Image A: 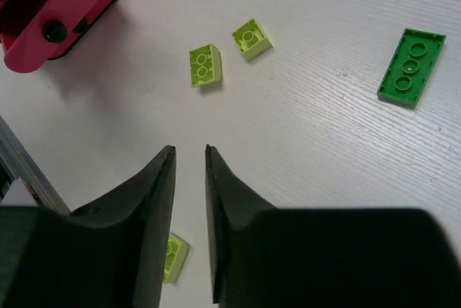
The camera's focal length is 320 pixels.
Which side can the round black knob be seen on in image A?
Left
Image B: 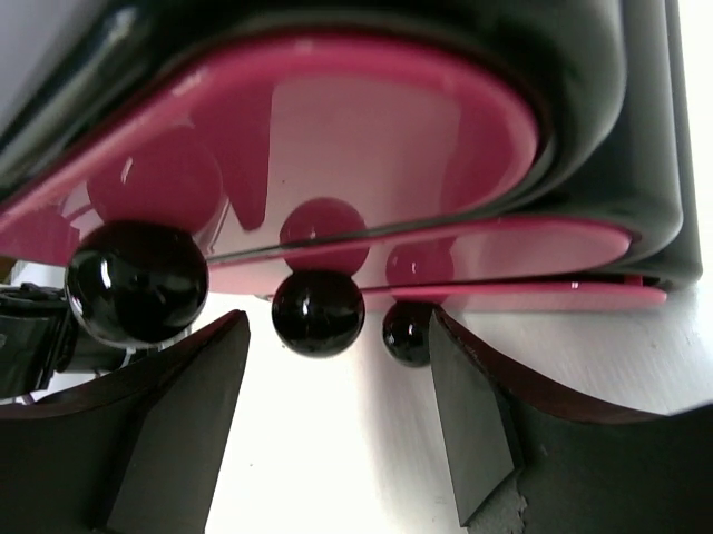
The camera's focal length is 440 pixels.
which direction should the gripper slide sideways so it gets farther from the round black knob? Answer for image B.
Right
